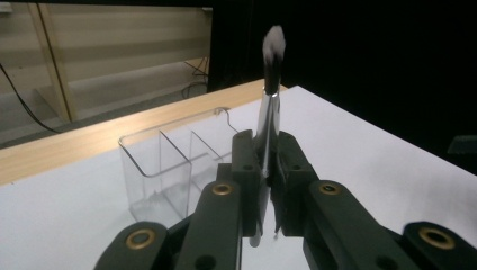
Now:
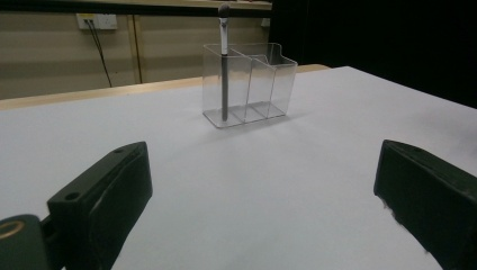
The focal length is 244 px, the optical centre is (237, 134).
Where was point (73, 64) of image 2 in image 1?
out of view
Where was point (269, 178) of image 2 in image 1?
out of view
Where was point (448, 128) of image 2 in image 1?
[398, 183]
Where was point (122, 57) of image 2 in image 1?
[26, 49]
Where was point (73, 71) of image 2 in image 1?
out of view
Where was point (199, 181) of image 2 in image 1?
out of view
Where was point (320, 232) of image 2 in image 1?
out of view
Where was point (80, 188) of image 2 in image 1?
on the gripper
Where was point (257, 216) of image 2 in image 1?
out of view
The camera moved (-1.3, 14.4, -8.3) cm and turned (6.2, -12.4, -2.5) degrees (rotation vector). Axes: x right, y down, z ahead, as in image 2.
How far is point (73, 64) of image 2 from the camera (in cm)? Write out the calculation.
Same point in image 1: out of view, so can't triangulate
Estimated depth ≈ 120.1 cm
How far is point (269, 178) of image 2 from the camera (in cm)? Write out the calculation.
Same point in image 1: out of view, so can't triangulate
Estimated depth ≈ 26.2 cm
